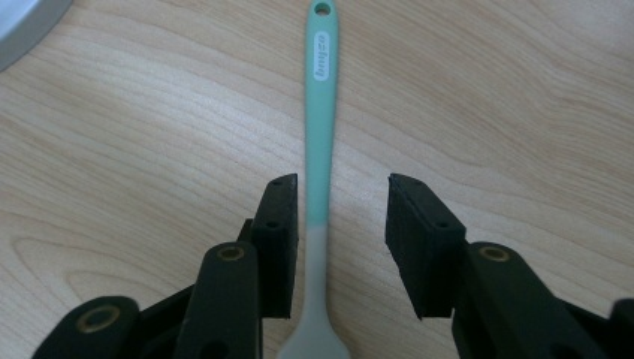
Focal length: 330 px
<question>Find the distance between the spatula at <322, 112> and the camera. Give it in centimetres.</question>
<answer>Approximately 14.7 cm</answer>
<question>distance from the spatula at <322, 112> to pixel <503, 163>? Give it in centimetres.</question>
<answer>Approximately 8.7 cm</answer>
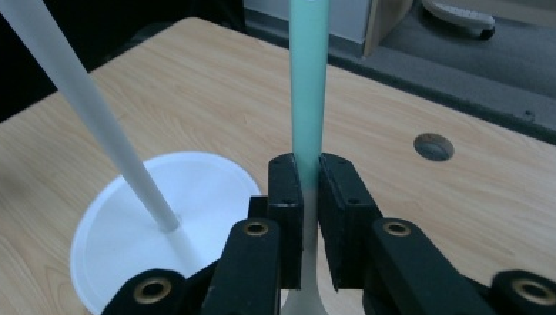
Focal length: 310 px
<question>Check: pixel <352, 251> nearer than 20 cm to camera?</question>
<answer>Yes</answer>
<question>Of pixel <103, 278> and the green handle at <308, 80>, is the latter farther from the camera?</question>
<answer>No</answer>
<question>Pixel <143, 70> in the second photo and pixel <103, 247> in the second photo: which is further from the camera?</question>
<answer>Pixel <143, 70> in the second photo</answer>
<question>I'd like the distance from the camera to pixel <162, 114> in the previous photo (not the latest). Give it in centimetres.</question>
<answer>Approximately 15.1 cm</answer>
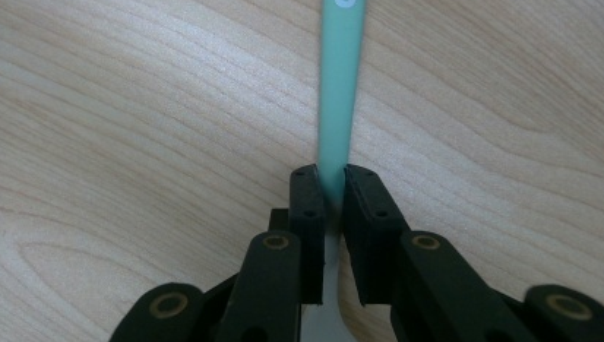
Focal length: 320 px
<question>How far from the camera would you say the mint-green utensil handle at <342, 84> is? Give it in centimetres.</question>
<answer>Approximately 9.0 cm</answer>
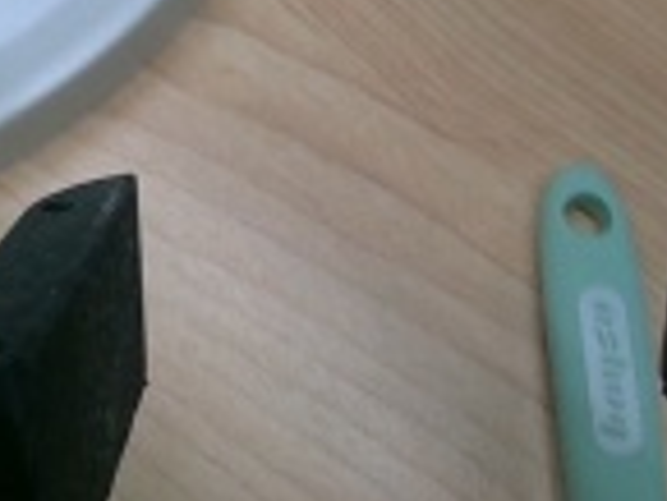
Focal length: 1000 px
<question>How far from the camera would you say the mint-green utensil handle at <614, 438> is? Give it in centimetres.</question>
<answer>Approximately 14.4 cm</answer>
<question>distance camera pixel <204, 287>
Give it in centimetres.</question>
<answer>Approximately 15.5 cm</answer>
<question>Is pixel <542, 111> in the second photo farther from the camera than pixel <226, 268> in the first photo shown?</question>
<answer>Yes</answer>
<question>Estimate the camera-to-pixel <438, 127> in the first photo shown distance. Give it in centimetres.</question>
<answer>Approximately 15.3 cm</answer>
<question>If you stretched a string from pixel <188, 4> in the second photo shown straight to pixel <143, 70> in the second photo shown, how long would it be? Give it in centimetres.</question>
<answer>Approximately 116.7 cm</answer>
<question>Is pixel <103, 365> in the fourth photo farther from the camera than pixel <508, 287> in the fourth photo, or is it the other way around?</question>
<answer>Pixel <508, 287> in the fourth photo</answer>
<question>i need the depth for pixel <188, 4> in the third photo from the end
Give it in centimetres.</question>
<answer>Approximately 152.4 cm</answer>
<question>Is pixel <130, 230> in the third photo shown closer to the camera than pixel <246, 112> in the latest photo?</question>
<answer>Yes</answer>
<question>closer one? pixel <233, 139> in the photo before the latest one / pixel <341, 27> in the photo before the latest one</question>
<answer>Pixel <341, 27> in the photo before the latest one</answer>
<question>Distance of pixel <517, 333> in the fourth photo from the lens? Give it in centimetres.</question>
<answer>Approximately 15.5 cm</answer>
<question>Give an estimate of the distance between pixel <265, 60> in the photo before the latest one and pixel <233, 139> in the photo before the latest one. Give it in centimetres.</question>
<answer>Approximately 3.0 cm</answer>
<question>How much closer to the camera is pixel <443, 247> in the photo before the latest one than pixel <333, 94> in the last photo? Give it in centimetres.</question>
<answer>10.0 cm</answer>
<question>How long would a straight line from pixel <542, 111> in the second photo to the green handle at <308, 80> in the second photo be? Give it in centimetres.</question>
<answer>Approximately 154.3 cm</answer>
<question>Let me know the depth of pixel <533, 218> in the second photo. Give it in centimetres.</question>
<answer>Approximately 32.8 cm</answer>
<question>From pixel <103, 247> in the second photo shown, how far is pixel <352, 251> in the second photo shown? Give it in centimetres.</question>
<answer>Approximately 32.5 cm</answer>
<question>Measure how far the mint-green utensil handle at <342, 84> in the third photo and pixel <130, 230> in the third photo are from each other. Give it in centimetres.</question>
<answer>Approximately 8.9 cm</answer>
